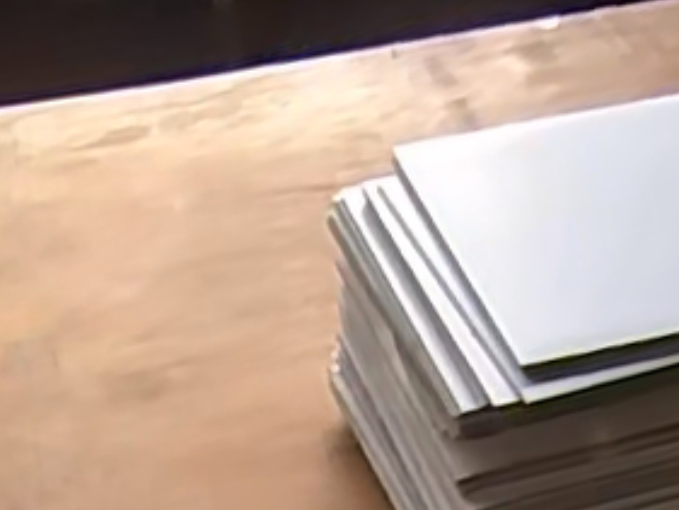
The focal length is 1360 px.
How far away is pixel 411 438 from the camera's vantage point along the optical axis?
2.066 feet

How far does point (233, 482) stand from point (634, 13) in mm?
555

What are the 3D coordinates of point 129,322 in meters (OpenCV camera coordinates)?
(-0.123, 0.039, 0.789)

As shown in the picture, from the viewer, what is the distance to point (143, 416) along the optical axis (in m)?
0.734

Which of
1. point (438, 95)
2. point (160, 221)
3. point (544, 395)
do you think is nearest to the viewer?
point (544, 395)

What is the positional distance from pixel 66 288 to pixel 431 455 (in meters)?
0.295

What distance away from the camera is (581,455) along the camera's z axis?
616 mm

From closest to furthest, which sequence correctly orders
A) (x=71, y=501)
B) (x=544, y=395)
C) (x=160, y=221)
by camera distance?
(x=544, y=395) → (x=71, y=501) → (x=160, y=221)

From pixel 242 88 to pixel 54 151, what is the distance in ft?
0.495

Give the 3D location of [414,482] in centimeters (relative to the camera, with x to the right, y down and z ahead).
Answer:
(3.5, 10.5, 63.4)

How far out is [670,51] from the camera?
101.9cm

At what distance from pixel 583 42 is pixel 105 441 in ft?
1.683

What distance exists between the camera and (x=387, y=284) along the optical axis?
2.071 ft

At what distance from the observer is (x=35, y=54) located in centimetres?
228.7

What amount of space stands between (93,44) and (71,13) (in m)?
0.065

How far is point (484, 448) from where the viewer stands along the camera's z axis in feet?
1.958

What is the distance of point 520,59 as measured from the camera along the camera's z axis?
3.331ft

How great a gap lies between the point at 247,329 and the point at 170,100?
25.3 centimetres

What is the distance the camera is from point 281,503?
2.262ft

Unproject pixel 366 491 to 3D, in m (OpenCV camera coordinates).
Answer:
(0.014, 0.121, 0.696)

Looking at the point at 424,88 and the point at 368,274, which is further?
the point at 424,88

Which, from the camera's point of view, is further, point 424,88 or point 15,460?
point 424,88

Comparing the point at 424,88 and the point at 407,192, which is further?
the point at 424,88
